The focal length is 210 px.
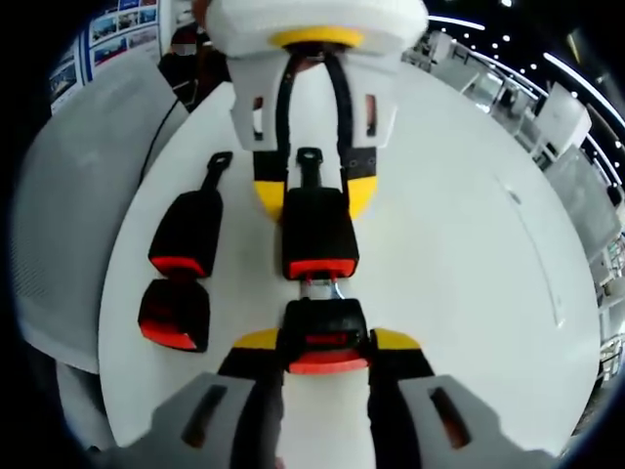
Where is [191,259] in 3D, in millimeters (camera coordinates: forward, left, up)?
(116, 83, -13)

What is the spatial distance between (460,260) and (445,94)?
2.972 feet

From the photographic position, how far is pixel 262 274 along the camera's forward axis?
0.489ft

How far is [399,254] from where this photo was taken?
16.9cm

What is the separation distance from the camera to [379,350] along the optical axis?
0.08 metres

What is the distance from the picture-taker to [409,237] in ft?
0.59

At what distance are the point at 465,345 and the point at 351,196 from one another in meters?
0.16

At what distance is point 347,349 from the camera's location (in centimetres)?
10.2

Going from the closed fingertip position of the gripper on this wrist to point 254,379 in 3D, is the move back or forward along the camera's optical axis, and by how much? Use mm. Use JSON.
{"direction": "back", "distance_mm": 66}

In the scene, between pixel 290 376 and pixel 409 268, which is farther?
pixel 409 268

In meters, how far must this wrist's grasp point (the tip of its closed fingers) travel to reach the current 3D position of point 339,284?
0.04

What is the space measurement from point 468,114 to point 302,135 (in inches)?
27.55

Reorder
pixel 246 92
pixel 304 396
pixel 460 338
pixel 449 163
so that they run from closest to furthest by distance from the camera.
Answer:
pixel 246 92 < pixel 304 396 < pixel 460 338 < pixel 449 163

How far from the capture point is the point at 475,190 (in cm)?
24.1

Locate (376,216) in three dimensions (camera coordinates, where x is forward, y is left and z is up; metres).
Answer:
(0.188, -0.054, 0.021)

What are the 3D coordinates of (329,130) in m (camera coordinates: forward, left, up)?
(0.265, -0.015, 0.154)

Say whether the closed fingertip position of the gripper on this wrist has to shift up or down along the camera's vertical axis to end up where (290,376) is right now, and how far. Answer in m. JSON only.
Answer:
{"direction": "down", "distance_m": 0.028}

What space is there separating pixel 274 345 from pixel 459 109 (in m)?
0.85

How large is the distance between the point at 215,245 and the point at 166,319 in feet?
0.23

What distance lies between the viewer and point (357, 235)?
6.87 inches

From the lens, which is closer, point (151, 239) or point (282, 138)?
point (282, 138)

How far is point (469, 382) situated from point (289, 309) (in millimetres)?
168

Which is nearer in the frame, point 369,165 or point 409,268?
point 369,165

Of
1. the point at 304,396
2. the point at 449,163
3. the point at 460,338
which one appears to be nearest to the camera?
the point at 304,396

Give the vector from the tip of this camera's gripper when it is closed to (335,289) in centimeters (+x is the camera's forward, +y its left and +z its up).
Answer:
(1.6, -0.7, 2.7)

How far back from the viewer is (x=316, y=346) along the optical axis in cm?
10.1

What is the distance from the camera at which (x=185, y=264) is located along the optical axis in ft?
0.39
